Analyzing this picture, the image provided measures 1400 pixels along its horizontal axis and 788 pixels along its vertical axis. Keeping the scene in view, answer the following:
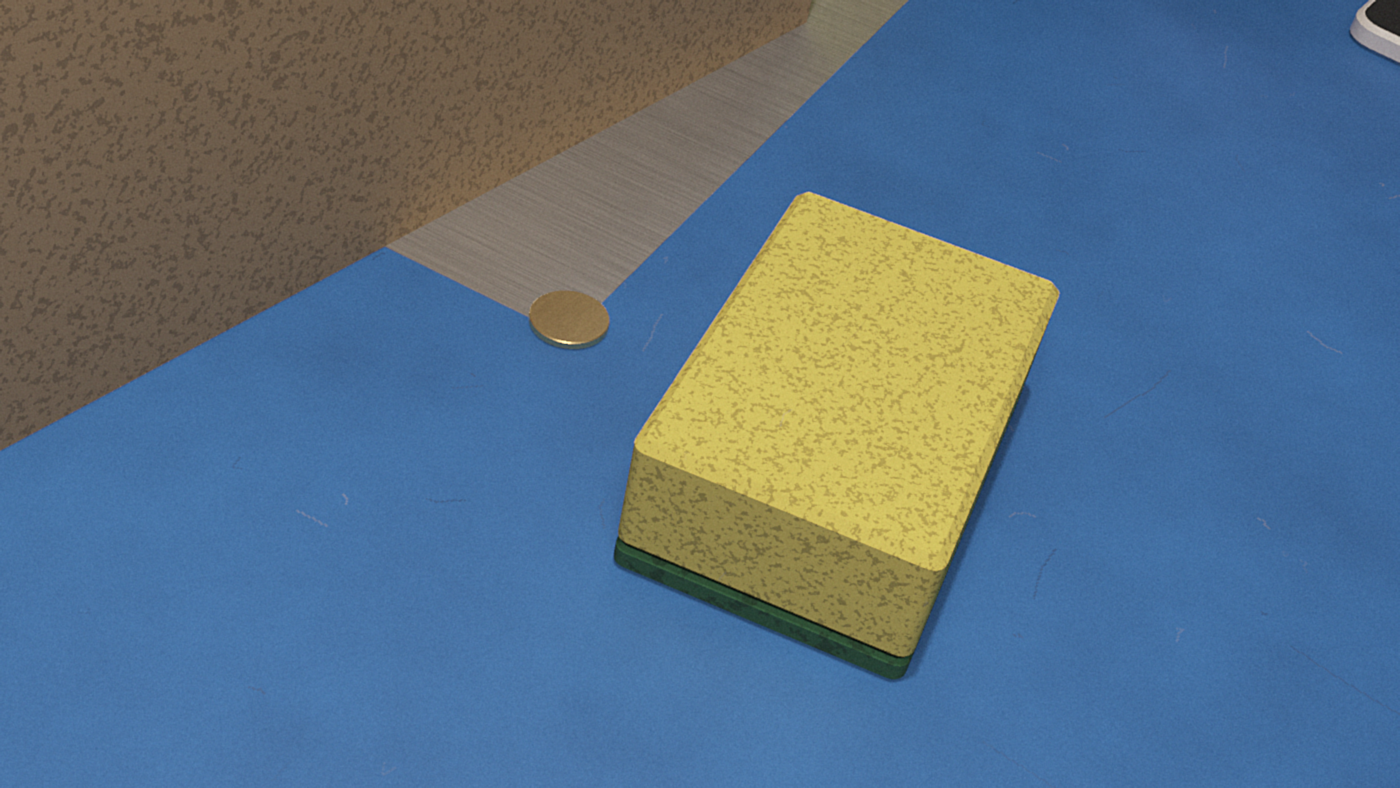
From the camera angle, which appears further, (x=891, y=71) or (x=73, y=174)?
(x=891, y=71)

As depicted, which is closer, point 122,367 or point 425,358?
point 122,367

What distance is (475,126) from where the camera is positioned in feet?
1.340

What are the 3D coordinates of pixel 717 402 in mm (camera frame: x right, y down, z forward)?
(3, 2, 334)

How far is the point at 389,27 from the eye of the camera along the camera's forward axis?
14.39 inches

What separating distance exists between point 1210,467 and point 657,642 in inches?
5.54

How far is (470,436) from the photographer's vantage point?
366 mm

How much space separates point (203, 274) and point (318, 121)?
3.9 cm

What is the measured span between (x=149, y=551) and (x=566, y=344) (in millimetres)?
102

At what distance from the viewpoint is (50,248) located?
0.324 m

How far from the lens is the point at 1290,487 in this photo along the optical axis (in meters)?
0.395

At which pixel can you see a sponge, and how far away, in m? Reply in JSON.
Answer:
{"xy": [834, 432], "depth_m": 0.333}

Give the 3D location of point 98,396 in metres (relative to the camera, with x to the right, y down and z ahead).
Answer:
(-0.122, 0.001, 0.356)

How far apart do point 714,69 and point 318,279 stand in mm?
141

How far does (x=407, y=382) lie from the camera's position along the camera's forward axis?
375 millimetres

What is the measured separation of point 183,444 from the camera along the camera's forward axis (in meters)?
0.352

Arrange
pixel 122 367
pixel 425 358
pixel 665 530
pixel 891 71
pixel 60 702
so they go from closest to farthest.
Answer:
pixel 60 702 → pixel 665 530 → pixel 122 367 → pixel 425 358 → pixel 891 71

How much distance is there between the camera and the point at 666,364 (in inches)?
15.43
